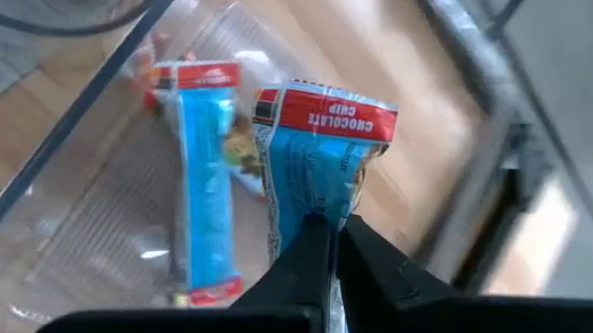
Relative to the camera, pixel <458, 286> sits at a depth of 332 mm.
In the real scene, pixel <458, 286> and pixel <27, 171> are separated by 336 mm, point to point.
Looking through the camera, pixel <405, 243> is about 314 mm away.
The distance from the camera to pixel <27, 171> is 180 mm.
A straight line from pixel <405, 243> to pixel <189, 81> would be 225 mm long.
The distance between the lens and pixel <213, 173> is 194 mm.
The depth gap between pixel <189, 81> and the farther pixel <552, 36> is 1644 mm.
The camera sees pixel <431, 156> at a depth of 329 mm.
